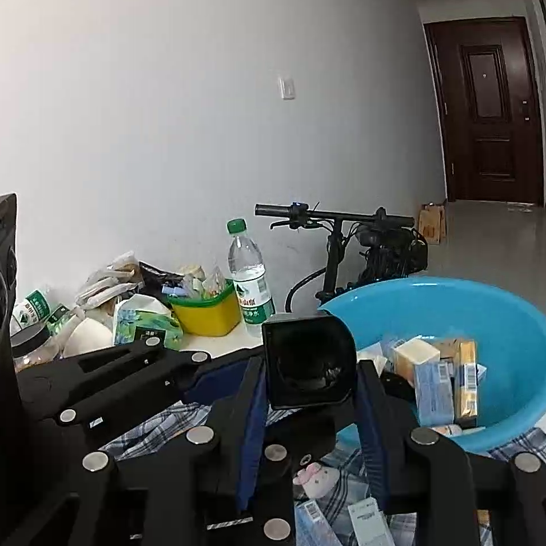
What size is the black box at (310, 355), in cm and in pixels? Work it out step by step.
True size: about 3.1 cm
Edges: (307, 315), (314, 407)
Apparent size = sqrt((314 - 307)^2 + (407 - 315)^2) = 92 px
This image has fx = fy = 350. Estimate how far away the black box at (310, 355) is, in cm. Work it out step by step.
Distance from the camera = focal length * true size / apparent size = 350 * 3.1 / 92 = 11.8 cm
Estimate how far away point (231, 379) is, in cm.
14.4
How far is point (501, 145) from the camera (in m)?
3.341
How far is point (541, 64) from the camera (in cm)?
235.8
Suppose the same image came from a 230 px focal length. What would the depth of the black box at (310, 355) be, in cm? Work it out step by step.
Distance from the camera = focal length * true size / apparent size = 230 * 3.1 / 92 = 7.8 cm
